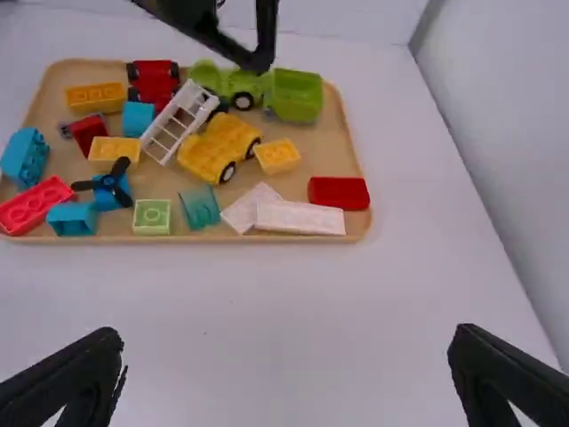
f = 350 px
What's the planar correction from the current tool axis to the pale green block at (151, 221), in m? To line the gripper up with the pale green block at (151, 221) in its own frame, it should move 0.128 meters to the left and 0.074 meters down.
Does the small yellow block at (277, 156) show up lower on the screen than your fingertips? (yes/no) No.
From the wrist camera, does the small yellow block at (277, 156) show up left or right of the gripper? Relative to the gripper, the small yellow block at (277, 156) is on the left.
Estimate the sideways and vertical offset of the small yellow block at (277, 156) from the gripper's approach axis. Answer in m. The alignment correction needed for the small yellow block at (277, 156) in the gripper's frame is 0.011 meters to the left and 0.039 meters down.
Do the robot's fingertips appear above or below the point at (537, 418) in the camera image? The robot's fingertips appear above the point at (537, 418) in the camera image.
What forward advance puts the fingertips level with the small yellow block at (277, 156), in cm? Measured along the approach axis, the fingertips are short of the small yellow block at (277, 156) by 32.3 centimeters.
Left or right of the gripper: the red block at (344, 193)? With respect to the fingers, the red block at (344, 193) is located on the right.
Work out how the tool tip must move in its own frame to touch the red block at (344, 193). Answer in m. In the end effector's own frame, reaching the red block at (344, 193) takes a move of 0.063 meters to the right, 0.072 meters down and 0.291 meters forward.
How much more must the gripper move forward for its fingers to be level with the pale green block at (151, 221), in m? Measured along the approach axis, the fingertips are short of the pale green block at (151, 221) by 0.223 meters.
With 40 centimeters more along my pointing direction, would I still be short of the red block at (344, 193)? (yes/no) no
